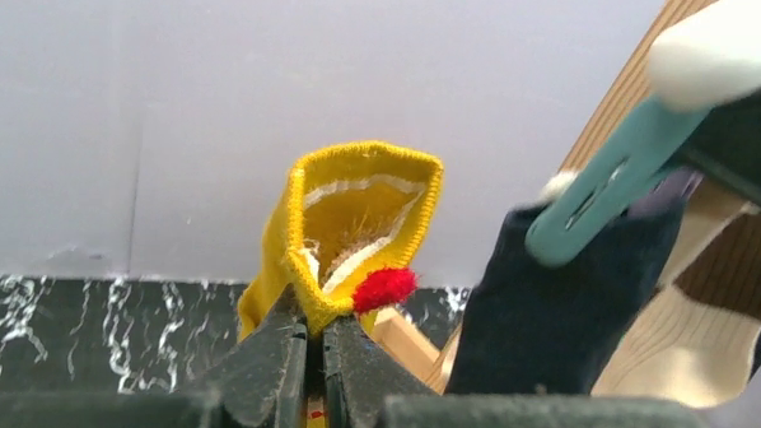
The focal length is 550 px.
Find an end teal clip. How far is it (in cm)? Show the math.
Location: (628, 168)
Edge pixels: (592, 159), (637, 198)
Span in the image = √((637 − 592)² + (198 − 159)²) = 60 px
Real span ≈ 1.7 cm
Depth = focal length × real span ÷ span in the image = 550 × 1.7 ÷ 60 = 15.6 cm
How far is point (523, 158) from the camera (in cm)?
73.1
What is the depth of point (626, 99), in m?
0.402
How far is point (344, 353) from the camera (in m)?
0.097
